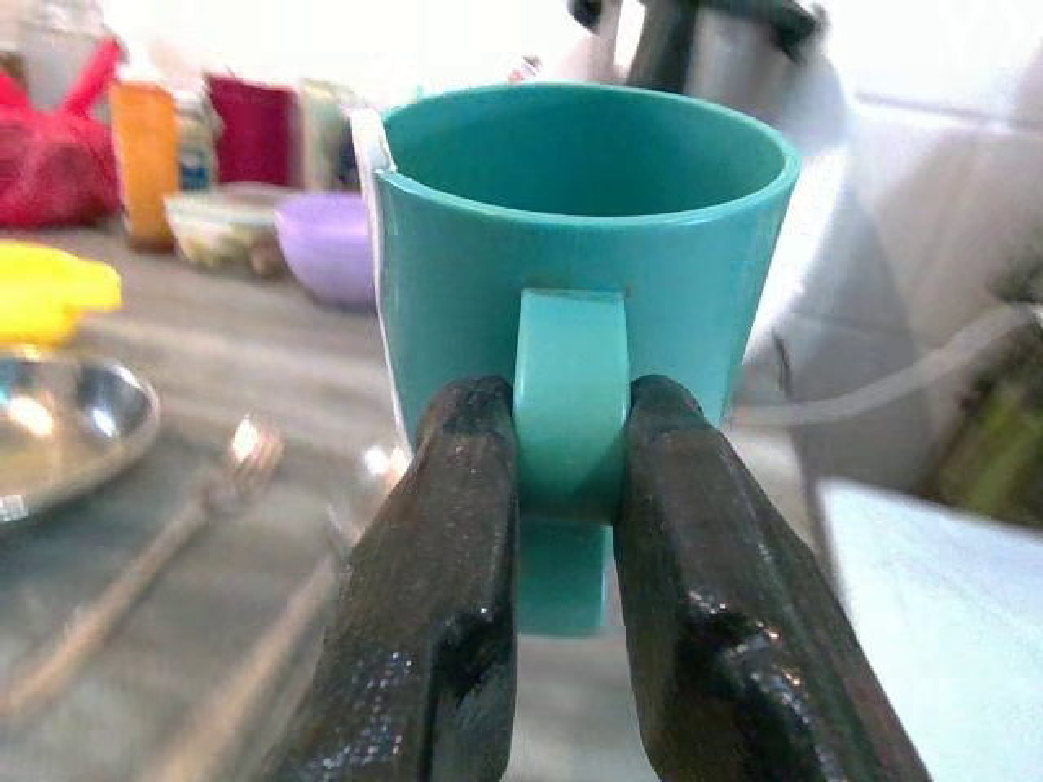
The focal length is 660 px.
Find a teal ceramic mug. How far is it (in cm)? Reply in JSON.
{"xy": [574, 235], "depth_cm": 9.2}
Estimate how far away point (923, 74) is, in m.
0.656
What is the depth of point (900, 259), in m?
0.715
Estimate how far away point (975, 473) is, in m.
0.750
